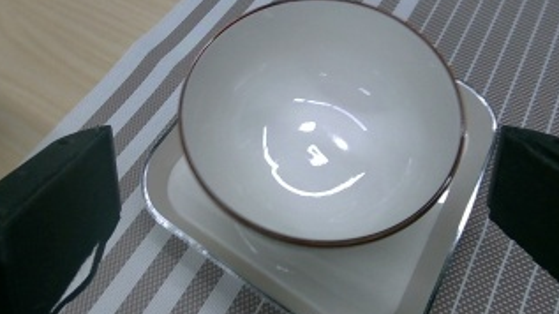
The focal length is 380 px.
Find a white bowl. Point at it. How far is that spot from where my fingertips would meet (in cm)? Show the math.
Where the fingertips would meet: at (299, 133), depth: about 11.2 cm
White bowl: at (293, 71), depth: about 19.3 cm
Ahead = object depth - fingertip depth = 19.3 - 11.2 = 8.1 cm
Right of the fingertips: about 0.3 cm
Down from the fingertips: about -2.6 cm
Straight-line distance = sqrt(ahead^2 + right^2 + down^2) = sqrt(8.1^2 + 0.3^2 + (-2.6)^2) = 8.5 cm
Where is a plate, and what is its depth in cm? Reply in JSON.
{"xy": [367, 283], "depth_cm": 18.1}
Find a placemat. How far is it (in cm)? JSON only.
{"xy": [529, 20], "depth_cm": 25.6}
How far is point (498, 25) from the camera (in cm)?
25.6
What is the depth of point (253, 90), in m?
0.189
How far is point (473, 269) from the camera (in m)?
0.183
